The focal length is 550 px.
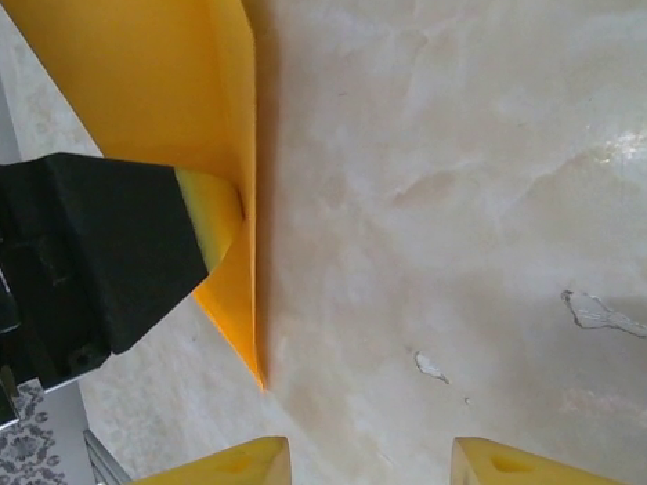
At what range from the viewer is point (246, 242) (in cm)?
20.4

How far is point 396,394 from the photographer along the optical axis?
0.155 m

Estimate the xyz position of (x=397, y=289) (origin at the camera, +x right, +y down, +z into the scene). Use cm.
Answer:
(2.0, 1.3, 14.5)

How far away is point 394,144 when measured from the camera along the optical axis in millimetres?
134

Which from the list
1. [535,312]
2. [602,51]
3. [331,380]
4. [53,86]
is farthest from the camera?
[53,86]

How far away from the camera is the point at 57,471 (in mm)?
711

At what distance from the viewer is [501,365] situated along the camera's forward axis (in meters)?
0.120

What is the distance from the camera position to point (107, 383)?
1.701ft

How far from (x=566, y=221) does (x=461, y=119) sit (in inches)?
1.26

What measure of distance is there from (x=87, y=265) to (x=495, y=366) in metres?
0.112

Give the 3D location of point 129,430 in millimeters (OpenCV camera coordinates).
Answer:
(-169, 165, 484)

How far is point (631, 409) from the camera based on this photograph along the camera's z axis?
0.096 metres

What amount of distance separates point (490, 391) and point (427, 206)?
46 millimetres

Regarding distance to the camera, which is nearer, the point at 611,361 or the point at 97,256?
the point at 611,361

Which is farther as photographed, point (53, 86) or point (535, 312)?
point (53, 86)

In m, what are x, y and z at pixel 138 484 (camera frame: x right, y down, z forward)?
(-0.025, 0.033, 0.074)

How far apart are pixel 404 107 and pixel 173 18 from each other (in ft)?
0.321

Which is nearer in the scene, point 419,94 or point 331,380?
point 419,94

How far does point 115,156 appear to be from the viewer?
0.194 metres

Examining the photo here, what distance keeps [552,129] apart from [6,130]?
725 millimetres

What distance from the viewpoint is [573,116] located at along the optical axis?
0.311ft

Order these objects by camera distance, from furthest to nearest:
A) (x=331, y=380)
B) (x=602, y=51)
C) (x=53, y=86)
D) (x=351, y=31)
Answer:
(x=53, y=86) > (x=331, y=380) > (x=351, y=31) > (x=602, y=51)

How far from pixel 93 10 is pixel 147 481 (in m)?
0.157
